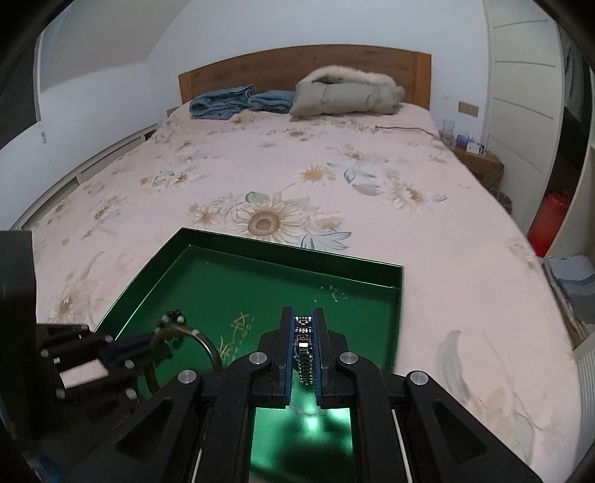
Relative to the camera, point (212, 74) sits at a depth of 123.6 centimetres.
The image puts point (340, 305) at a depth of 22.9 centimetres.
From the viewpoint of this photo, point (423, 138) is 75.4 centimetres away.
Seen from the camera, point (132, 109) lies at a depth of 130.5 centimetres.
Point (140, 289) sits 23.9 centimetres from the camera.
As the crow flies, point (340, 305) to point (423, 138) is 86.8 centimetres.
